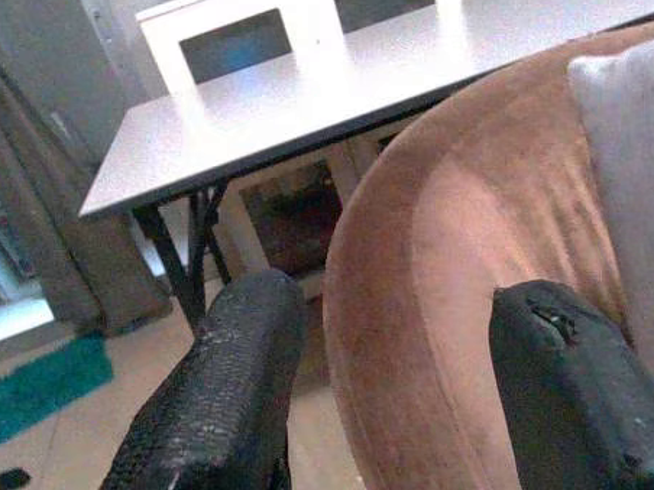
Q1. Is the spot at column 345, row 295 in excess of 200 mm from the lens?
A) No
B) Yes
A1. B

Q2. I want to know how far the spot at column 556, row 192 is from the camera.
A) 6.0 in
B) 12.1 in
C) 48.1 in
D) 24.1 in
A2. D

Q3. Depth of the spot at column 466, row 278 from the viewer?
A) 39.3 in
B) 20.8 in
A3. B

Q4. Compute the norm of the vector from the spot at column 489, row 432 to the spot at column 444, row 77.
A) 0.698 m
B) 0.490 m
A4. B

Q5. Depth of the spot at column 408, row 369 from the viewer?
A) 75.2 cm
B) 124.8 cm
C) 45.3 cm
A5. C

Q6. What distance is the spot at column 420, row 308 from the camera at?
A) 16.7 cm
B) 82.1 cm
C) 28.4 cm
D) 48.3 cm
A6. D

